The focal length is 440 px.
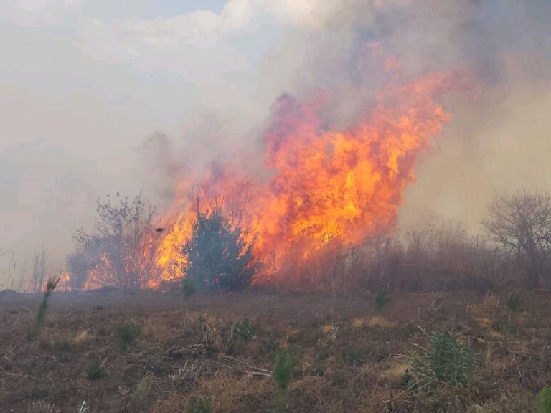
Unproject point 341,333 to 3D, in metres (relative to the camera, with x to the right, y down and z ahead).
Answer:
(1.64, 3.18, 10.86)

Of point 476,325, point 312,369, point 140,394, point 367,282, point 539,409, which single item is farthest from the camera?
point 367,282

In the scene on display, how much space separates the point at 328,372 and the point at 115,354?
4335 mm

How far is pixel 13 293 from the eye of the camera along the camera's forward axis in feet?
69.9

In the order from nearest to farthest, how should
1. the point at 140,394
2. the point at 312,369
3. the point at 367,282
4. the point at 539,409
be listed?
the point at 539,409 → the point at 140,394 → the point at 312,369 → the point at 367,282

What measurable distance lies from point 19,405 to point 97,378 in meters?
1.27

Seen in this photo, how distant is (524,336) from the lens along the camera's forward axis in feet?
32.8

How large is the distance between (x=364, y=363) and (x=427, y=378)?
73.6 inches

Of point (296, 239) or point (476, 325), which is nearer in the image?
point (476, 325)

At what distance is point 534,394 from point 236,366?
5.18 metres

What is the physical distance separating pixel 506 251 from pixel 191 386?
671 inches

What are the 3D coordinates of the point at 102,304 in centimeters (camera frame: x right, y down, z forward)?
(-625, 355, 1631)

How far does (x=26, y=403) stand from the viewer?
22.8 feet

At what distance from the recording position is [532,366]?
7660 mm

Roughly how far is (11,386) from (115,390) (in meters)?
1.73

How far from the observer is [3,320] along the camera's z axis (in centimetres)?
1178

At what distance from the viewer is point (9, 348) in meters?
9.14

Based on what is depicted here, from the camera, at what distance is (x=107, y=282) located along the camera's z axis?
1103 inches

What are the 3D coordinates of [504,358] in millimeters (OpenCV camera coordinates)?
(4375, 2923, 8139)

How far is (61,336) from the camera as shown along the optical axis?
9.91 m

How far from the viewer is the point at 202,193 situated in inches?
1076

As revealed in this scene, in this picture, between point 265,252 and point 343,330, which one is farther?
point 265,252

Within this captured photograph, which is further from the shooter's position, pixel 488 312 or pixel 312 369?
pixel 488 312
